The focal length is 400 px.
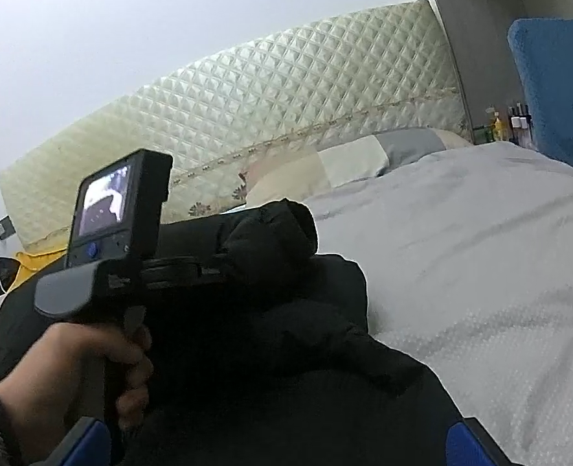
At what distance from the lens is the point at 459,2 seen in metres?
1.153

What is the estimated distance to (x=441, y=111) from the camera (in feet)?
4.110

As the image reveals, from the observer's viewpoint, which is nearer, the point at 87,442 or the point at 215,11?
the point at 87,442

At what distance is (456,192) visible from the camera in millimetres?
716

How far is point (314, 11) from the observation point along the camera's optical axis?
1245 mm

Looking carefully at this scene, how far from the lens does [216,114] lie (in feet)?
4.210

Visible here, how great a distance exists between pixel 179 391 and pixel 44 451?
0.171m

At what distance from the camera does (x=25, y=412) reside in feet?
0.567

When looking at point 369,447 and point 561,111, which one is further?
point 561,111

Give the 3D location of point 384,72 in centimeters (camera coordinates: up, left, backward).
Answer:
(53.9, -31.9, -121.7)

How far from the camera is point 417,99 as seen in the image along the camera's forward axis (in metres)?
1.238

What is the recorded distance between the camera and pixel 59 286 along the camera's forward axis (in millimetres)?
216

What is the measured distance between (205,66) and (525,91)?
971 mm

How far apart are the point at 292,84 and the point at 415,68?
409mm

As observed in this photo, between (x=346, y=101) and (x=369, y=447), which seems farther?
(x=346, y=101)

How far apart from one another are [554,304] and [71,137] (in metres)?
1.499

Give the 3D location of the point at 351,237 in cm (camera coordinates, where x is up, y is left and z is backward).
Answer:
(-0.6, -11.2, -69.0)

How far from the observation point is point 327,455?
9.67 inches

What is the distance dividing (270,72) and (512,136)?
833mm

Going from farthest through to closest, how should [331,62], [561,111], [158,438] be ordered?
[331,62] > [561,111] > [158,438]

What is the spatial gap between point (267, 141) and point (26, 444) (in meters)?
1.207

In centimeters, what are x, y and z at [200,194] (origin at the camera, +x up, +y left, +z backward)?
(13.8, 29.2, -134.7)

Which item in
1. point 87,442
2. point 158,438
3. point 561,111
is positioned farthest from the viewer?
point 561,111
